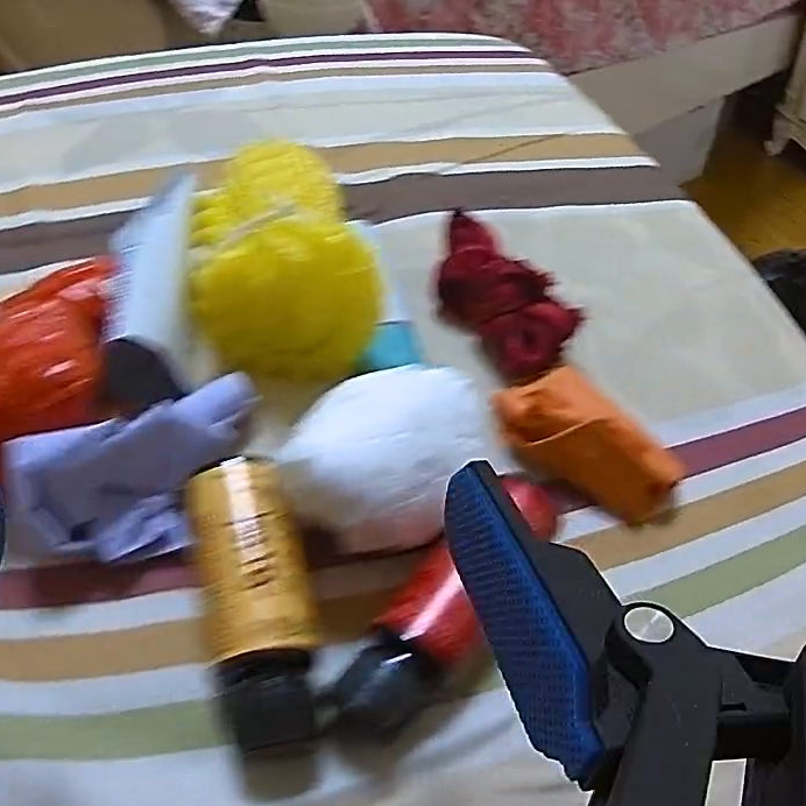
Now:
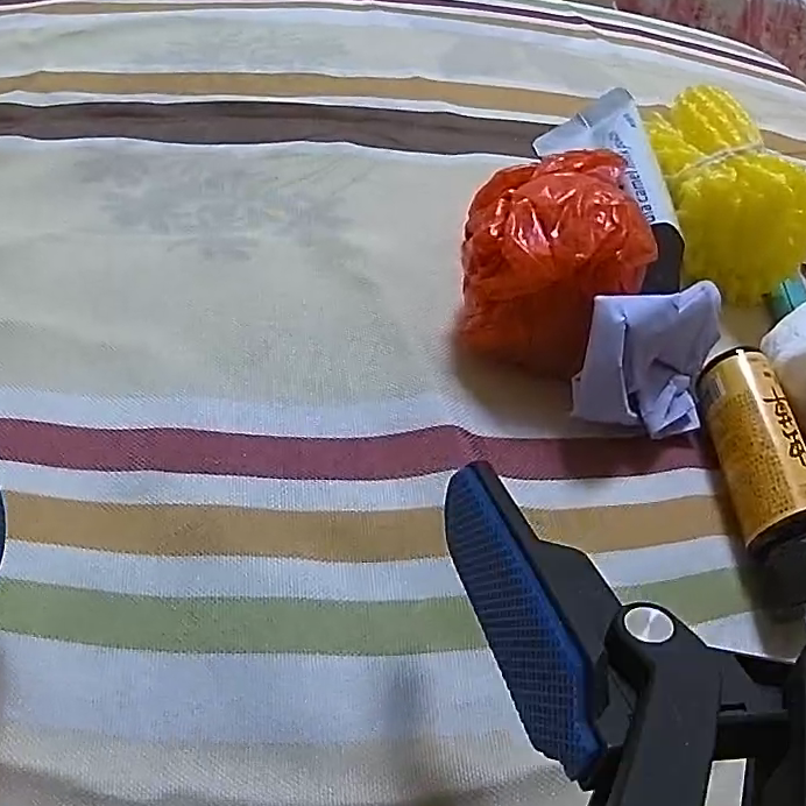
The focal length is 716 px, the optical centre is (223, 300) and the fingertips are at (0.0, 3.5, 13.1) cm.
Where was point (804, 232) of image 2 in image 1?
[364, 290]
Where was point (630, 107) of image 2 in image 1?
[186, 185]
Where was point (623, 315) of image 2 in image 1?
[30, 457]
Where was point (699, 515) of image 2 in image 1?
[171, 641]
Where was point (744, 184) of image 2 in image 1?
[257, 263]
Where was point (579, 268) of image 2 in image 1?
out of view
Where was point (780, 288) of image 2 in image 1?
[368, 350]
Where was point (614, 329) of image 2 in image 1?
[18, 472]
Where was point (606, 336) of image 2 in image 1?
[13, 479]
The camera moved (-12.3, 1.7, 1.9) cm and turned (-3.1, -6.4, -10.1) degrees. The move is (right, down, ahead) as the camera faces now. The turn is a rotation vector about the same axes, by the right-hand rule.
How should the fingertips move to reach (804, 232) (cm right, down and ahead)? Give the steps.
Same point in image 1: (364, 290)
Lens distortion: too large to triangulate
Estimated depth ≈ 16.7 cm
Right of the camera ≈ 18.1 cm
Down from the camera ≈ -2.1 cm
From the fingertips = (right, down, depth) − fingertips = (18.1, -2.1, 16.7) − (0.0, 3.5, 13.1) = (18.1, -5.6, 3.6) cm
Is that point where the fingertips would close? no
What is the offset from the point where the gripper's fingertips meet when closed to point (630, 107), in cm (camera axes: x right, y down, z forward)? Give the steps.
Same point in image 1: (186, 185)
Lens distortion: too large to triangulate
Estimated depth ≈ 21.7 cm
Right of the camera ≈ 14.4 cm
Down from the camera ≈ -6.8 cm
From the fingertips = (right, down, depth) − fingertips = (14.4, -6.8, 21.7) − (0.0, 3.5, 13.1) = (14.4, -10.3, 8.6) cm
Is that point where the fingertips would close? no
